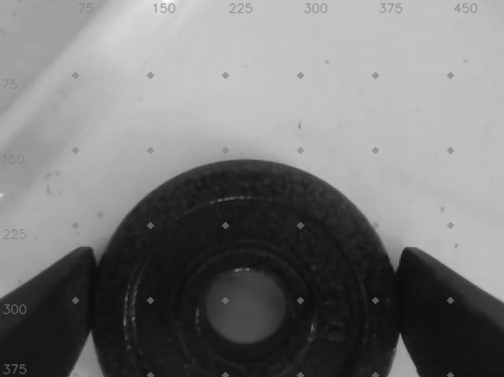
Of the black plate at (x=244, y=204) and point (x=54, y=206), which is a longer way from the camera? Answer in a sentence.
Of the black plate at (x=244, y=204) and point (x=54, y=206), the more remote from the camera is point (x=54, y=206).

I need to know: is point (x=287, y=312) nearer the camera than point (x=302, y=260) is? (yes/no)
Yes

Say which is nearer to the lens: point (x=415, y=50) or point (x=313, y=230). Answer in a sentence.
Of point (x=415, y=50) and point (x=313, y=230), the lower depth value goes to point (x=313, y=230).

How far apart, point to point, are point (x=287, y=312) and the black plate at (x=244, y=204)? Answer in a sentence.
The distance from point (x=287, y=312) to the black plate at (x=244, y=204) is 3.0 centimeters.

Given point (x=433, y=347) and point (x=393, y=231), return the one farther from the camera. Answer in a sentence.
Checking point (x=433, y=347) against point (x=393, y=231), the farther from the camera turns out to be point (x=393, y=231).

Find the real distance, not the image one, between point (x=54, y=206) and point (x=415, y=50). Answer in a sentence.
In the real scene, point (x=54, y=206) and point (x=415, y=50) are separated by 12.5 centimeters, point to point.

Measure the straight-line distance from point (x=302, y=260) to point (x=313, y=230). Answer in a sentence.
distance from point (x=302, y=260) to point (x=313, y=230) is roughly 0.9 centimeters

